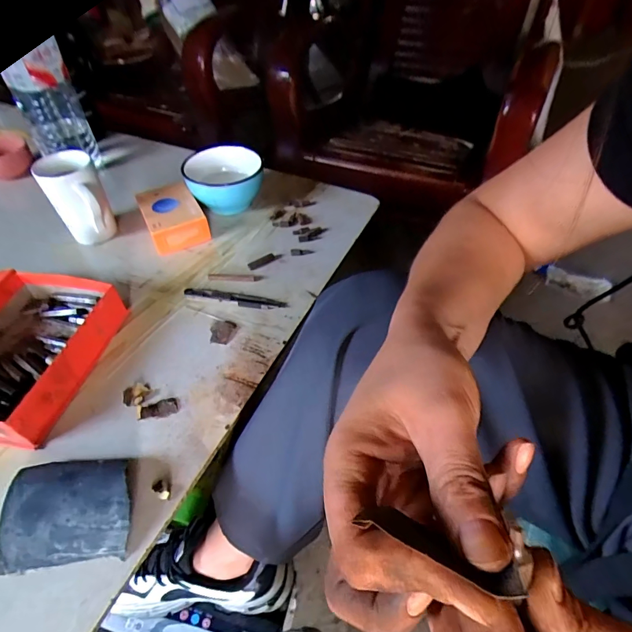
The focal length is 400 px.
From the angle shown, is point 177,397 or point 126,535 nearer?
point 126,535

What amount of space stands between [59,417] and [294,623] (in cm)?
54.0

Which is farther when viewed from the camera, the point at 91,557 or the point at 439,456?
the point at 91,557

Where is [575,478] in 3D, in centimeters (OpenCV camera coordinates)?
(25.1, 15.7, 38.4)

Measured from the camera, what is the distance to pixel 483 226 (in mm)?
322

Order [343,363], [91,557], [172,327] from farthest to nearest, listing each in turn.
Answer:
1. [172,327]
2. [91,557]
3. [343,363]

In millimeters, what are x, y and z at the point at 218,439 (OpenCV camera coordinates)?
(-108, 137, 440)

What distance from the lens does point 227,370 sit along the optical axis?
50.2 centimetres

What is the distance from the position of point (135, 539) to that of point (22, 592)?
0.095 m

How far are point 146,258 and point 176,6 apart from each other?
184.9 cm

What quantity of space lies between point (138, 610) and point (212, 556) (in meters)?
0.150

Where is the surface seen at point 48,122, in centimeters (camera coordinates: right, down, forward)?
(-53.5, -38.7, 79.4)

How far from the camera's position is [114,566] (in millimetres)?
358

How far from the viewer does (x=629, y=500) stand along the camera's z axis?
1.189 ft

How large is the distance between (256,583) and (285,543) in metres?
0.104

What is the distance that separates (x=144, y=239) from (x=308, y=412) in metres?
0.471

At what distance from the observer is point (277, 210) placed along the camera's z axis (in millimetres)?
732

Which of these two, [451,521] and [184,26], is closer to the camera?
[451,521]

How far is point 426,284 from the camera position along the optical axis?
0.842 ft

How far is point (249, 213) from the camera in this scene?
0.727m

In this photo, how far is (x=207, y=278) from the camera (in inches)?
24.05

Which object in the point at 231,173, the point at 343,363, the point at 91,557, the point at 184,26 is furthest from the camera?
the point at 184,26

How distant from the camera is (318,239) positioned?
0.676 meters
